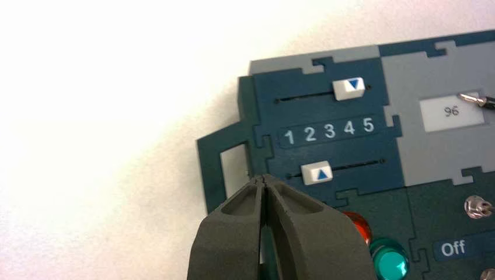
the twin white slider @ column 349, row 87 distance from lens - 0.173 meters
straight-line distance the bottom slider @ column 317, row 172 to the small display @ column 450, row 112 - 0.121 meters
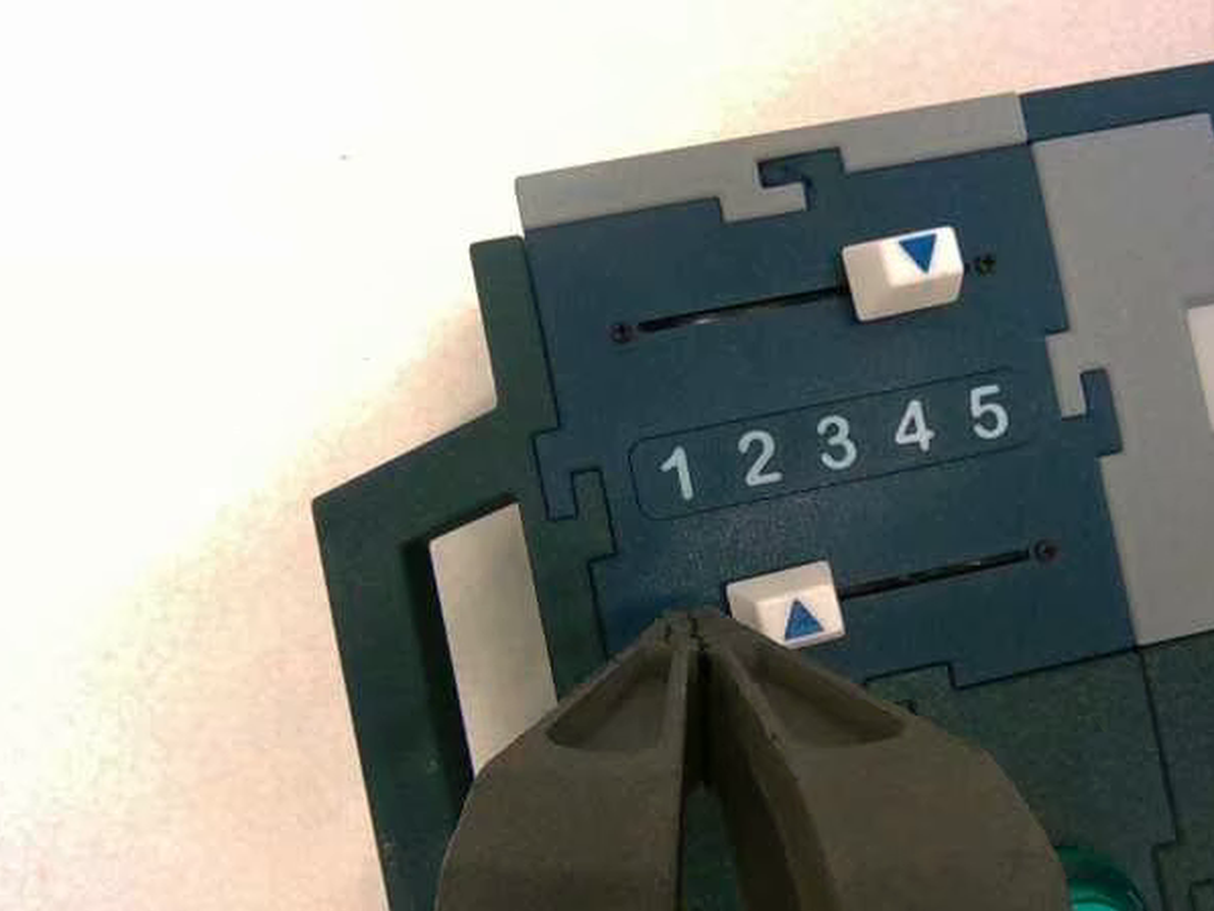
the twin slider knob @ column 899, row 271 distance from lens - 0.151 meters
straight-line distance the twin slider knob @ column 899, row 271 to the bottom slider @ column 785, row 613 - 0.062 meters
